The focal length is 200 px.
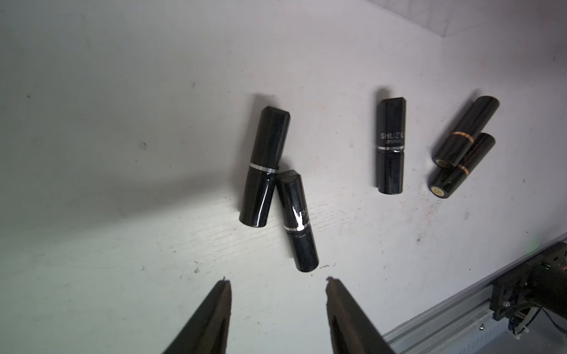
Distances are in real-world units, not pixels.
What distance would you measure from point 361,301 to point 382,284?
0.097ft

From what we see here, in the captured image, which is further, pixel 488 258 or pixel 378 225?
pixel 488 258

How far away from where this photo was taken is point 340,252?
0.195m

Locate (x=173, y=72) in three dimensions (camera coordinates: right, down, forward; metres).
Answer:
(-0.064, -0.058, 0.118)

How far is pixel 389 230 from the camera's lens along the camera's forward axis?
0.700 ft

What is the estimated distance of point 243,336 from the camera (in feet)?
0.578

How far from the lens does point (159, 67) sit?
11.5 centimetres

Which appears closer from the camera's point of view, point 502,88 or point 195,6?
point 195,6

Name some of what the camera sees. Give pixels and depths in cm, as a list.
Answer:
- black lipstick (297, 219): 14.8 cm
- white table (118, 151): 11.7 cm

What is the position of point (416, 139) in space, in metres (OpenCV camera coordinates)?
(0.129, -0.034, 0.200)

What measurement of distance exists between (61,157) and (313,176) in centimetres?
15.6

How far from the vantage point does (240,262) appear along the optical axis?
160 mm

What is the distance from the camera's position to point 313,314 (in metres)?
0.200

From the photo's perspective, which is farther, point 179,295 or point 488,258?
point 488,258

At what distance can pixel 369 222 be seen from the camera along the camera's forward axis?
0.201 meters

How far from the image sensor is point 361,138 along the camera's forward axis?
17.5cm

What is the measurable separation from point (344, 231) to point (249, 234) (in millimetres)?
89

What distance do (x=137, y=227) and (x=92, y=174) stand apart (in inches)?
1.50
